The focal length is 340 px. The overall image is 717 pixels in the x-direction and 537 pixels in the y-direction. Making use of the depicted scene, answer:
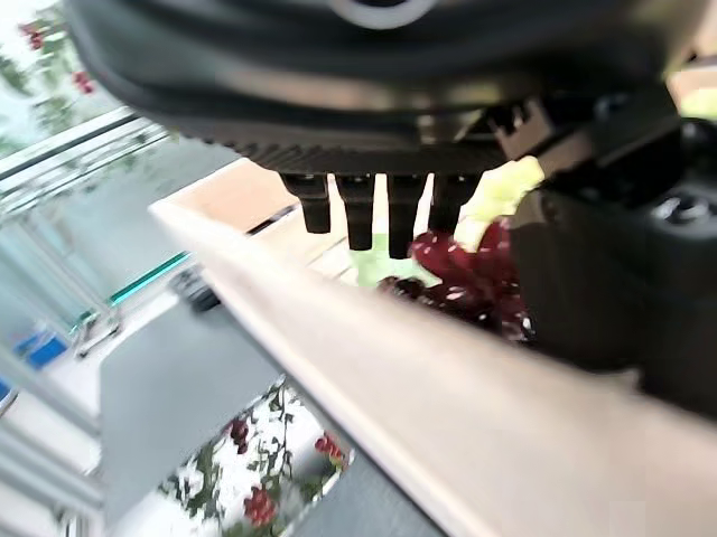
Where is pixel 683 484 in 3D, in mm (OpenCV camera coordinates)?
(55, 37, 60)

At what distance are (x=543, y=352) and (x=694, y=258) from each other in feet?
0.108

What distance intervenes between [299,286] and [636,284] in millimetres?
86

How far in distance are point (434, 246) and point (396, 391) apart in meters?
0.056

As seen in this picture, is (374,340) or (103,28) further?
(374,340)

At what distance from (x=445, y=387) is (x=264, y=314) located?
0.371 ft

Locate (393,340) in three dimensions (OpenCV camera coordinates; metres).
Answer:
(0.004, 0.015, 0.085)

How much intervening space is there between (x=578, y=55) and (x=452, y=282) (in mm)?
90

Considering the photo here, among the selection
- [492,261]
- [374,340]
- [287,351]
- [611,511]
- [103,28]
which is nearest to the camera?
[103,28]

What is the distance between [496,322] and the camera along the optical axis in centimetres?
11.6

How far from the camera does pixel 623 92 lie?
0.162ft

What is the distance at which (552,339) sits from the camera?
72 millimetres

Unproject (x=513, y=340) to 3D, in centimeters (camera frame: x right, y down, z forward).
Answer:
(4.3, 2.0, 10.8)

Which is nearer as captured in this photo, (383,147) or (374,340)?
(383,147)

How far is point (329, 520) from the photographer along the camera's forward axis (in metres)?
0.142

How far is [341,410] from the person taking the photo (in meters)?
0.150

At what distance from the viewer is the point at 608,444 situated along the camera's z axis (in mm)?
62

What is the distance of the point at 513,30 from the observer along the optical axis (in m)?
0.044

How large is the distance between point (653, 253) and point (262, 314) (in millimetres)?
157

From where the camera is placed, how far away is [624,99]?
50 millimetres

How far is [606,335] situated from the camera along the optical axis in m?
0.063

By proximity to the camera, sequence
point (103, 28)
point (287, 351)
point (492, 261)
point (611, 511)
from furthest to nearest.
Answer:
point (287, 351), point (492, 261), point (611, 511), point (103, 28)

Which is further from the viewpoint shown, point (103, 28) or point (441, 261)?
point (441, 261)
